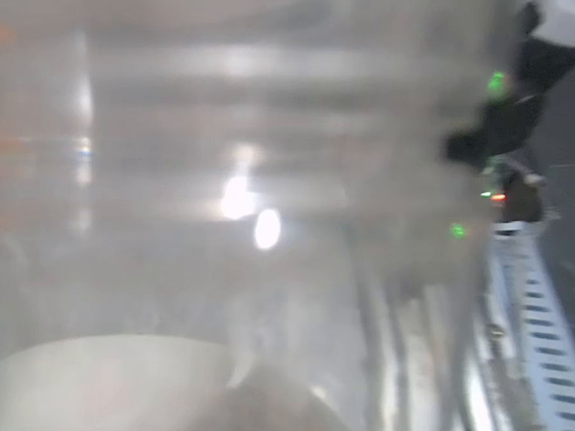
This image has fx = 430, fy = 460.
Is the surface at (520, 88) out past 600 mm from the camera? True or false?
false
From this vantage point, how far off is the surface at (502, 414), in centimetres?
34.7 cm, roughly.
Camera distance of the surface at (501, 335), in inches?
That's 15.3 in.
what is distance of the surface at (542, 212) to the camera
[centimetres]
Maybe 47.9 cm.
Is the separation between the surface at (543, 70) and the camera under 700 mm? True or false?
true
